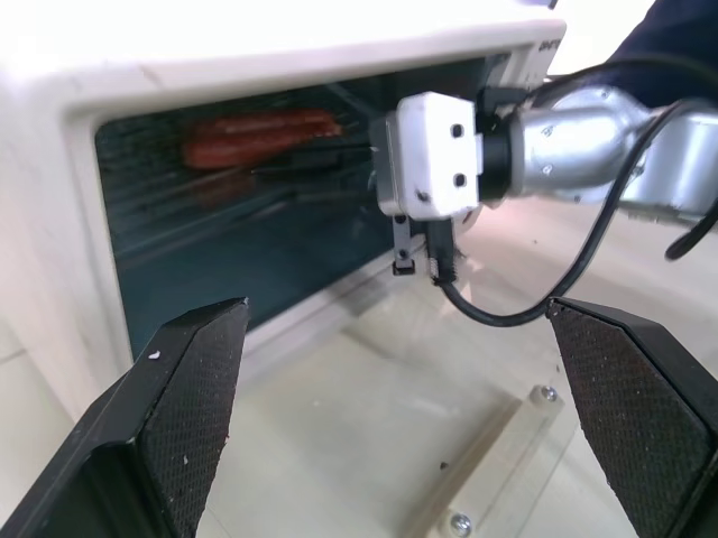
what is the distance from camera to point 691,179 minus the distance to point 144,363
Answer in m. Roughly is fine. 0.14 meters
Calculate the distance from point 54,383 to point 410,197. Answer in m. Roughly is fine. 0.20 meters
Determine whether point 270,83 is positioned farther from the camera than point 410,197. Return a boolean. false
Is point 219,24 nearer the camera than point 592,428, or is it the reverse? point 592,428
